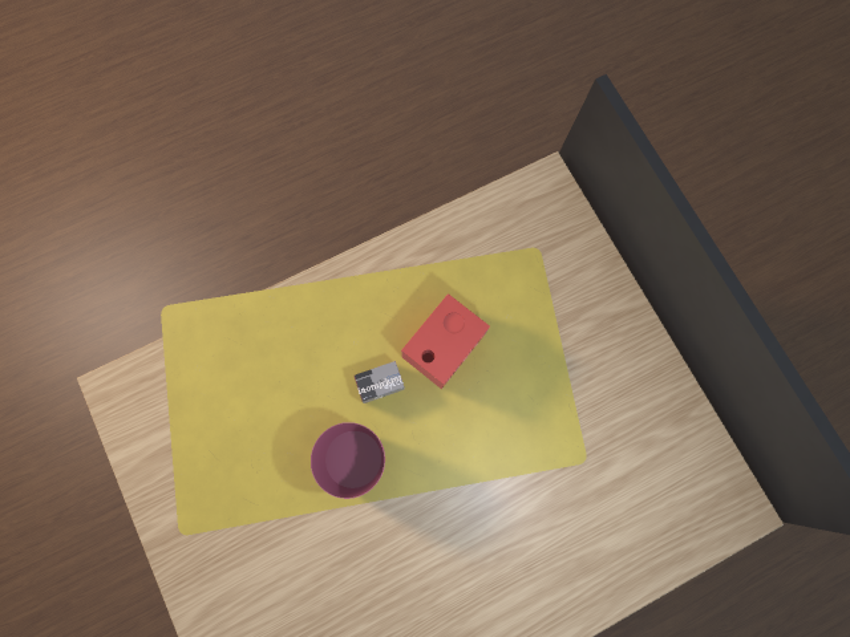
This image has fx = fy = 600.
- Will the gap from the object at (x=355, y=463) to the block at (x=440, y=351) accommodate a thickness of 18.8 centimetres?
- no
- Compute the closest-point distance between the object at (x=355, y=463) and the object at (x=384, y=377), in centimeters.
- approximately 3.9 centimetres
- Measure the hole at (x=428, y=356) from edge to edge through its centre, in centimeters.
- approximately 2.1 centimetres
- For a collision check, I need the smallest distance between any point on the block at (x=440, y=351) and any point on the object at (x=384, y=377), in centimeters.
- approximately 1.5 centimetres
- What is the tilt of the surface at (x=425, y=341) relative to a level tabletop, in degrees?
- approximately 0°
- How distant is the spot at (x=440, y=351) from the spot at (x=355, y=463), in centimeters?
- approximately 23.5 centimetres
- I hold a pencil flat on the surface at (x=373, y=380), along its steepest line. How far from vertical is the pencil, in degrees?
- approximately 90°
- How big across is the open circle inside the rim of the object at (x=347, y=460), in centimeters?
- approximately 11.0 centimetres
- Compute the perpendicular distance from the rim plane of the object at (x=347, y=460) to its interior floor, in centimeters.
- approximately 8.9 centimetres
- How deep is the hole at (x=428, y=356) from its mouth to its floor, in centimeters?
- approximately 3.3 centimetres
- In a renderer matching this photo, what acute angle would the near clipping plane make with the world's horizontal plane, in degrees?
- approximately 13°
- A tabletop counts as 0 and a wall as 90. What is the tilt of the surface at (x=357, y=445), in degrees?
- approximately 0°
